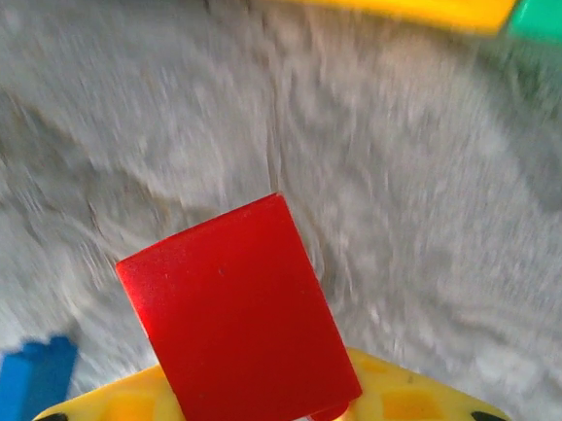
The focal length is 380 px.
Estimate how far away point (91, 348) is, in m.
0.186
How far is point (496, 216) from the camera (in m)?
0.160
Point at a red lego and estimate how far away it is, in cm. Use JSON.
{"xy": [226, 294], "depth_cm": 6.6}
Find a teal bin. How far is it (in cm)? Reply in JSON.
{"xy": [541, 17], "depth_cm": 13.2}
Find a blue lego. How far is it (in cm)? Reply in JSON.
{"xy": [35, 373], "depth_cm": 15.9}
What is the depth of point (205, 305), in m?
0.067
